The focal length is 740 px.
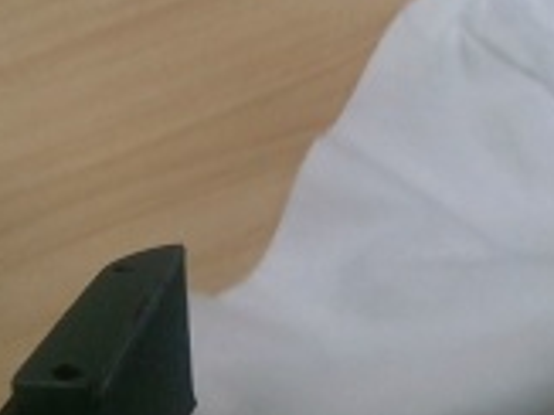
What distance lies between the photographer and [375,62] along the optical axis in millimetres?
186

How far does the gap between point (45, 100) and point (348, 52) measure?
0.080m

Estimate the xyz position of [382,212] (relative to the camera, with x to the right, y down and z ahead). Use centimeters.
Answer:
(2.3, 0.1, 16.3)

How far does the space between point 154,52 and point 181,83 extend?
0.014 meters

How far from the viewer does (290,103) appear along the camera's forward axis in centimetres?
18.4

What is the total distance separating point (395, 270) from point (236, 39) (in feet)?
0.265

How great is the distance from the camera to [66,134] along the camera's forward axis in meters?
0.190

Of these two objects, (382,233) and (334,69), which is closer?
(382,233)

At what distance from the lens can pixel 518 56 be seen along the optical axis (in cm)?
18.0

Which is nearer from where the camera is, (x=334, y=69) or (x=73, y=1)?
(x=334, y=69)

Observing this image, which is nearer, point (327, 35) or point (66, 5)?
point (327, 35)

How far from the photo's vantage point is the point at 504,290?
0.484ft

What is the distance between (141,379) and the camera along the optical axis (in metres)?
0.077

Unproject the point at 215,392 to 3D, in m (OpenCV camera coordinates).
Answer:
(-0.012, 0.037, 0.147)

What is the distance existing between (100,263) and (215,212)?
0.028 metres

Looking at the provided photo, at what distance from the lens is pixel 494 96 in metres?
0.175

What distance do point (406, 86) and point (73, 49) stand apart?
91mm

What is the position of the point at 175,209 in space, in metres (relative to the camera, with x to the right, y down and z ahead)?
(-0.023, 0.001, 0.172)

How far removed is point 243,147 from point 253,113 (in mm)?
10

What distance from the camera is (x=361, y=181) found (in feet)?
0.551

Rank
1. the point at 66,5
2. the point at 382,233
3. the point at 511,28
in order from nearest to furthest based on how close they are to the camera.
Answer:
the point at 382,233, the point at 511,28, the point at 66,5

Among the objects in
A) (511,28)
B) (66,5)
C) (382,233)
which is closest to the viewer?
(382,233)

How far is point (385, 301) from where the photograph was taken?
0.151 meters
